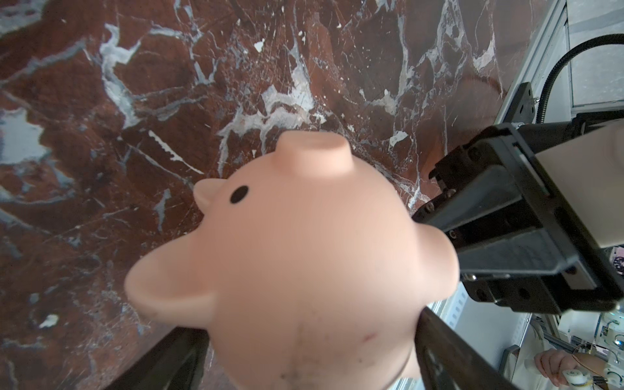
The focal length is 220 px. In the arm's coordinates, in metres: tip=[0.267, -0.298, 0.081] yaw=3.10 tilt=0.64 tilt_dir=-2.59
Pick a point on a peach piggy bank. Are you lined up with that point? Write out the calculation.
Peach piggy bank: pixel (306, 272)
Spot straight below the gripper: (310, 317)
Error right in the image ≈ -0.016 m
Error up in the image ≈ 0.033 m
Image right, in the arm's axes = (cos(yaw), sin(yaw)) = (cos(3.10), sin(3.10)) = (-0.999, 0.042)
Image up, in the arm's axes = (-sin(yaw), cos(yaw)) = (-0.042, -0.999)
Move = error right * image right + error up * image up = -0.016 * (-0.999, 0.042) + 0.033 * (-0.042, -0.999) = (0.015, -0.034) m
Goal = tip + move = (0.267, -0.298) + (0.015, -0.034) = (0.282, -0.332) m
Distance to move = sqrt(0.015^2 + (-0.034)^2) = 0.037 m
Lined up (within 0.02 m)? 0.037 >= 0.02, so no
